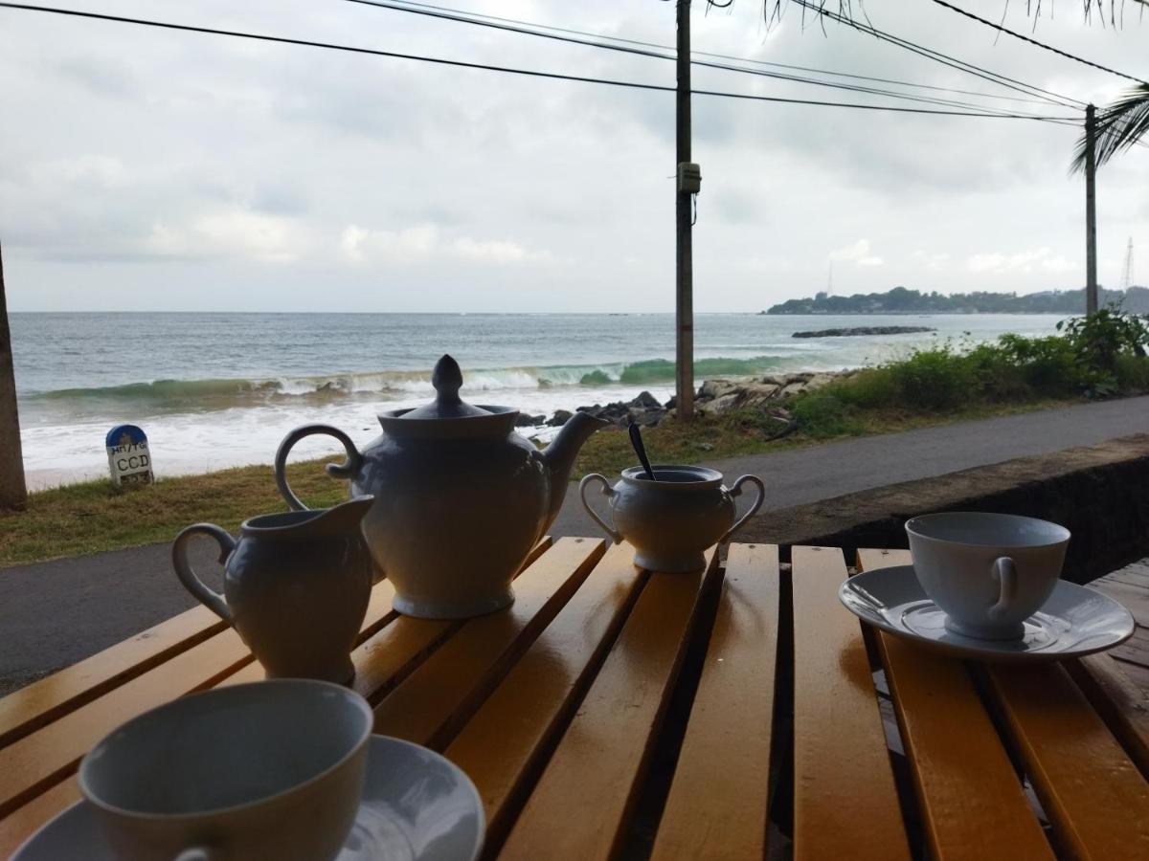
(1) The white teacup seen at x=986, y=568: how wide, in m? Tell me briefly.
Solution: My estimate is 0.08 metres.
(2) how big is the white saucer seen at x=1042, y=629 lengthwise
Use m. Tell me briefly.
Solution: I'd say 0.17 metres.
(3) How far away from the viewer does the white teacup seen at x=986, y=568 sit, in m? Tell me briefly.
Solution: Its depth is about 0.60 metres.
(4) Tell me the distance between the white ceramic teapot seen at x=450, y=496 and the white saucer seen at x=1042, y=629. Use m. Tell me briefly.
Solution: Looks like 0.36 metres.
